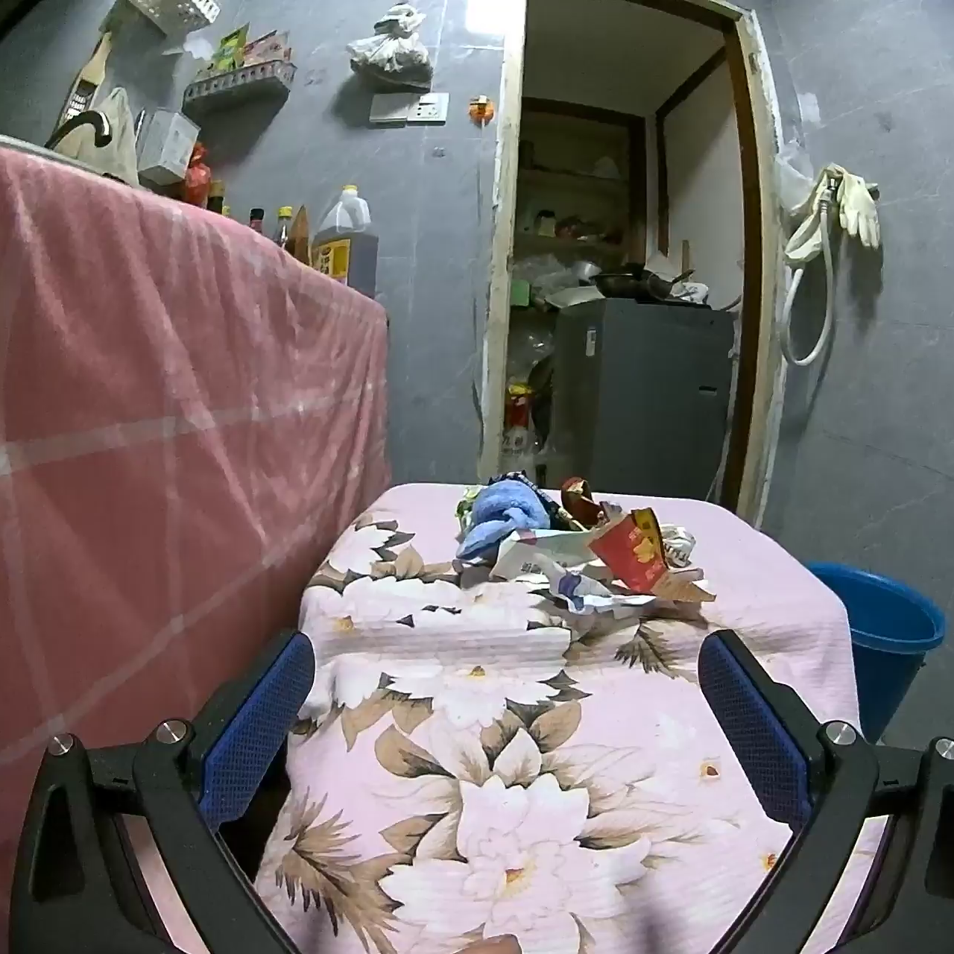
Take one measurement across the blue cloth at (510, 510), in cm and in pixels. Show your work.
Real span ≈ 7.0 cm
Edges: (463, 537), (537, 495)
Span in the image = √((537 − 463)² + (537 − 495)²) = 85 px
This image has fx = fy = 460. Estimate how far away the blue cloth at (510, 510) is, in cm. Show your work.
Depth = focal length × real span / span in the image = 460 × 7.0 / 85 = 37.9 cm
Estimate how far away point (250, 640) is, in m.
0.271
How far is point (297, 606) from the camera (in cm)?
35.5
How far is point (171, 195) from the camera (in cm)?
59.9
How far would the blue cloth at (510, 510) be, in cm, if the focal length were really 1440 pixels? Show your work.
Depth = focal length × real span / span in the image = 1440 × 7.0 / 85 = 118.6 cm
